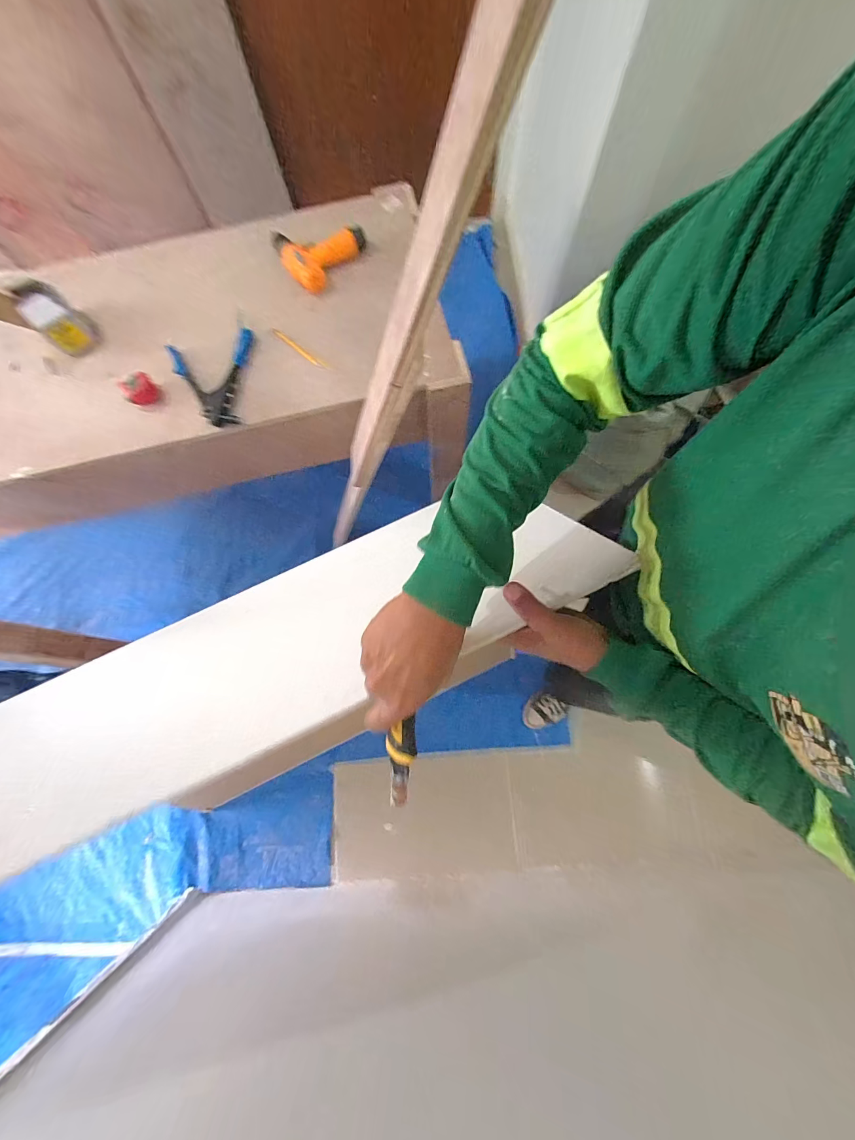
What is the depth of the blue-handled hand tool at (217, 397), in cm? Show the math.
Edges: (239, 330), (239, 423)
Actual size parallel to the image plane ≈ 21.4 cm
Apparent size = 423 − 330 = 93 px
Focal length ≈ 370 px
Depth = focal length × actual size / apparent size = 370 × 21.4 / 93 = 85.1 cm
